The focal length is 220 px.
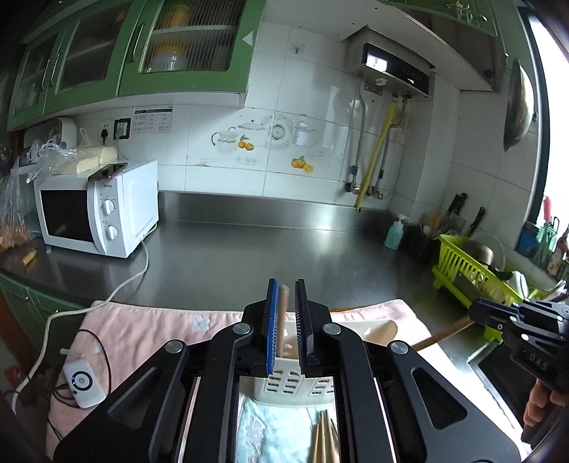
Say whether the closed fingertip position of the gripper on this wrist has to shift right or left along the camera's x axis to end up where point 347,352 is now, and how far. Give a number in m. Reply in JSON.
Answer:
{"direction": "right", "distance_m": 0.020}

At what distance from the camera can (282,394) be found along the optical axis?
0.790 feet

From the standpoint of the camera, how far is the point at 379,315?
480 mm

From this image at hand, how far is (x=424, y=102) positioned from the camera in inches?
29.56

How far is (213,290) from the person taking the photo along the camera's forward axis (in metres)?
0.50

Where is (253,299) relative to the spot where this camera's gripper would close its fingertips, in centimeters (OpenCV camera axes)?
(-8.0, 12.9, 36.9)

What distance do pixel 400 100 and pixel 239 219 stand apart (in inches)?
35.59

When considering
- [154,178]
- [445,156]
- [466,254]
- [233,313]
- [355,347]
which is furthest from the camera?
[445,156]

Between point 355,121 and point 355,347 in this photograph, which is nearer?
point 355,347

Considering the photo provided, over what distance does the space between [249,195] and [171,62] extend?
1.990 feet

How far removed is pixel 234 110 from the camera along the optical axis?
2.422 ft

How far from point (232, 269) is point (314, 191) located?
0.52 meters

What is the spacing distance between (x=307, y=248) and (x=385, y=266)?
1.007ft

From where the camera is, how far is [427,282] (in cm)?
68.0

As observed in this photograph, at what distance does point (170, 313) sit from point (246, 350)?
41.1cm

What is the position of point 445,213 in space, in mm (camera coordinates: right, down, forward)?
(812, -86, 911)

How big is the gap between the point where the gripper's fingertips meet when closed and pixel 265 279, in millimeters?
467

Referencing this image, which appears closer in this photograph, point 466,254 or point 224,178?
point 466,254

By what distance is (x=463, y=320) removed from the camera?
0.18 metres

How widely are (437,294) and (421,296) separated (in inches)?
3.56

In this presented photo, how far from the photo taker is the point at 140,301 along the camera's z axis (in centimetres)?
39.5

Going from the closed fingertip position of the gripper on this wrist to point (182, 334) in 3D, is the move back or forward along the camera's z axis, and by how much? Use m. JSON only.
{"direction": "forward", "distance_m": 0.214}

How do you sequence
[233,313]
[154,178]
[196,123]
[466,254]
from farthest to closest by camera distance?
[196,123] → [154,178] → [466,254] → [233,313]

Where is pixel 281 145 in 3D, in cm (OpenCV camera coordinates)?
(-2.4, -33.9, 83.7)

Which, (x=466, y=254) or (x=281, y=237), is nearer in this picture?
(x=466, y=254)

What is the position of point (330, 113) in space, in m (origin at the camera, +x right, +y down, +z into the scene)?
(0.182, -0.487, 0.815)

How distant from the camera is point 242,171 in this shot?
2.780 ft
